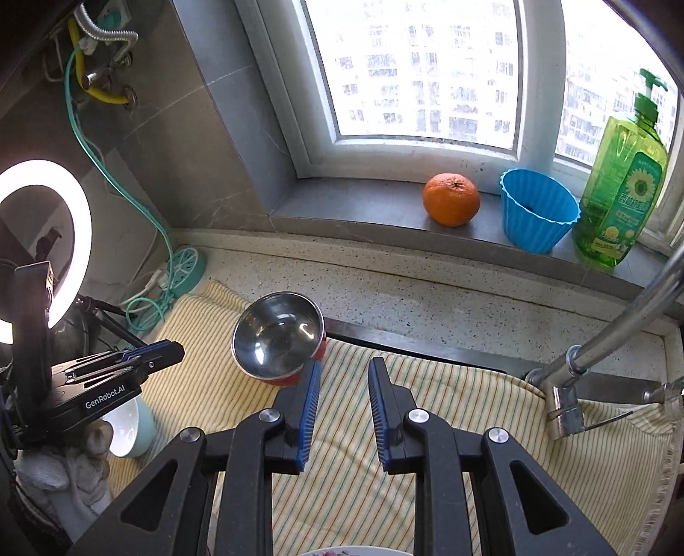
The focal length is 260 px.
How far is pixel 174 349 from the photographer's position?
0.188 meters

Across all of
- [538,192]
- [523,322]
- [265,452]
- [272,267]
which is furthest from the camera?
[272,267]

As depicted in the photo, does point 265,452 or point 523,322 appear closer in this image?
point 265,452

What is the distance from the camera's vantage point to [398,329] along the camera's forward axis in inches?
13.71

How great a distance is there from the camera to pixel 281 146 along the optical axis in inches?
15.15

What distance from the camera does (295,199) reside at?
41.7 centimetres

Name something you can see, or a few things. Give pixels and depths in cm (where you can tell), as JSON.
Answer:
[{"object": "yellow striped towel", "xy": [491, 399], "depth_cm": 23.8}, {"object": "green soap bottle", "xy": [620, 188]}, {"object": "ring light", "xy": [42, 243]}, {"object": "blue ribbed cup", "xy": [536, 214]}, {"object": "white bowl", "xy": [124, 427]}, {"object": "steel faucet", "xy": [598, 342]}]

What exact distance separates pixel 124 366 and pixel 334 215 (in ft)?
1.063

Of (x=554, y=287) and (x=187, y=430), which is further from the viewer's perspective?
(x=554, y=287)

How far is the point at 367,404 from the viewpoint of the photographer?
0.881 ft

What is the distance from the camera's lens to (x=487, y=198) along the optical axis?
1.097 ft

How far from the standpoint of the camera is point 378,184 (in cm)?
39.5

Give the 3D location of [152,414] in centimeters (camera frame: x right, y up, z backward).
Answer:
(-29.8, -18.3, -30.3)

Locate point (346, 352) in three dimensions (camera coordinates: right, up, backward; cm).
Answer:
(0.3, -6.6, -31.0)

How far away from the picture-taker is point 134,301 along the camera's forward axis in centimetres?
38.5

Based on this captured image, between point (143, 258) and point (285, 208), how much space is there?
1.319 feet

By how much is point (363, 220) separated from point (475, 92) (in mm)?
258

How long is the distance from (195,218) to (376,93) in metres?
0.433
